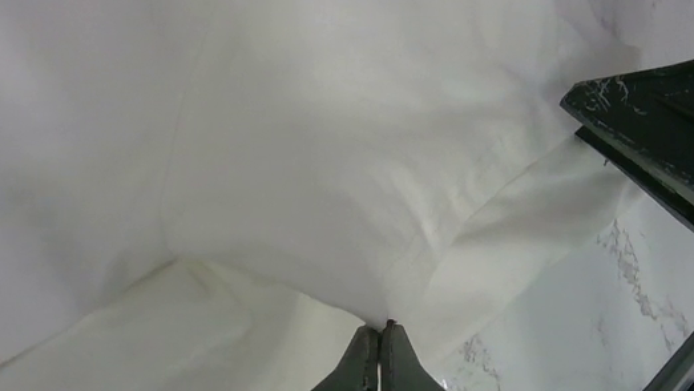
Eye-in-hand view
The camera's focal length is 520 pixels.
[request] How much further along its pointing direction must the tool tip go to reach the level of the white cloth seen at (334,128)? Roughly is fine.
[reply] Roughly 0.07 m.
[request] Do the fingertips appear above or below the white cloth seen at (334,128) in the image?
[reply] Below.
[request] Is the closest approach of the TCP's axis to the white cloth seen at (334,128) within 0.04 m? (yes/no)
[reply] Yes
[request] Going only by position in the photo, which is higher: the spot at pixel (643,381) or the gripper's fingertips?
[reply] The gripper's fingertips.
